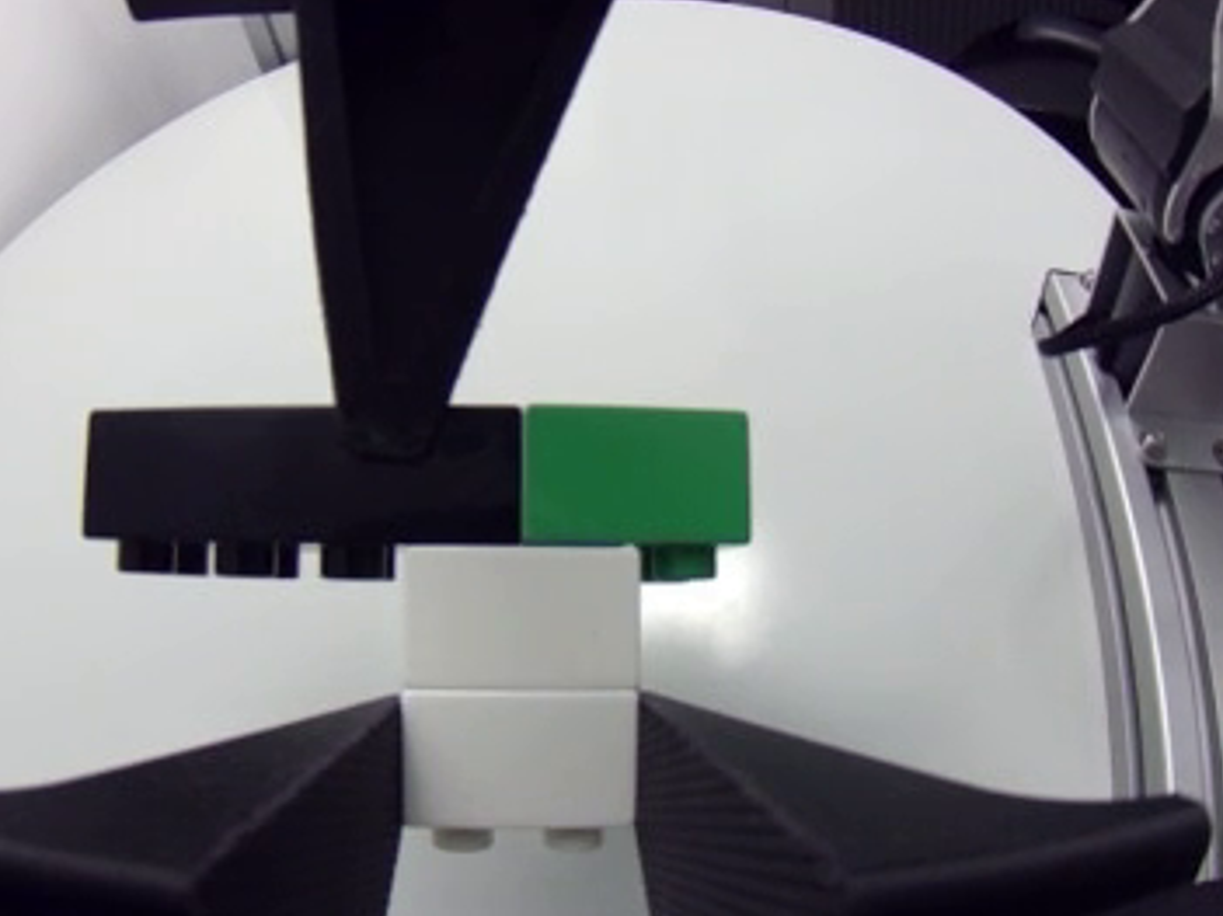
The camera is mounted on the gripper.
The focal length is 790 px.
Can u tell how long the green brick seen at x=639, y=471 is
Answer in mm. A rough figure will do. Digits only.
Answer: 32
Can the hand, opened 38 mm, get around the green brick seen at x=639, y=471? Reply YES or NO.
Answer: YES.
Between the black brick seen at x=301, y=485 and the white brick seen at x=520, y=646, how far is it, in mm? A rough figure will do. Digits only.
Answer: 37
